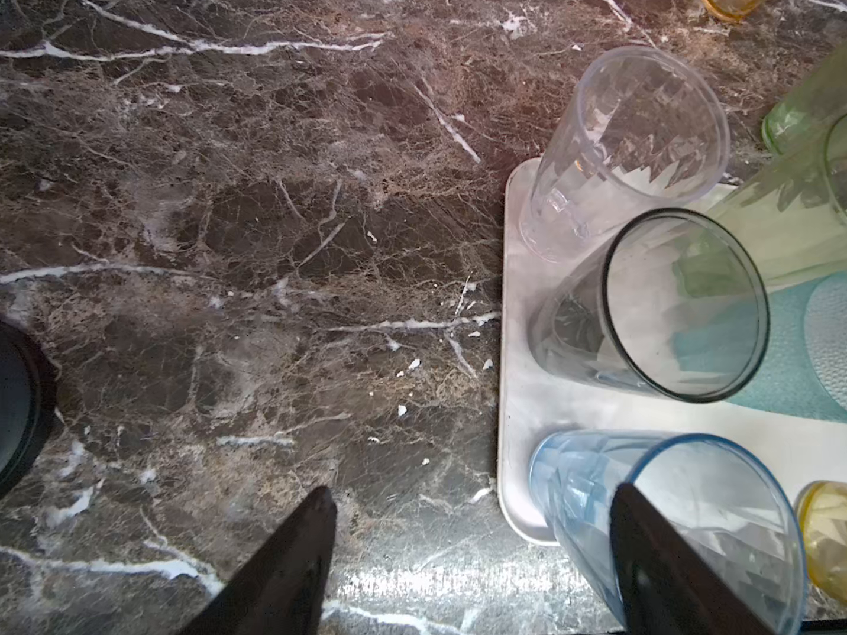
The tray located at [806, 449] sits 37.1 centimetres from the gripper's fingertips.
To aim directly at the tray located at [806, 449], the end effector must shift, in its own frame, down.
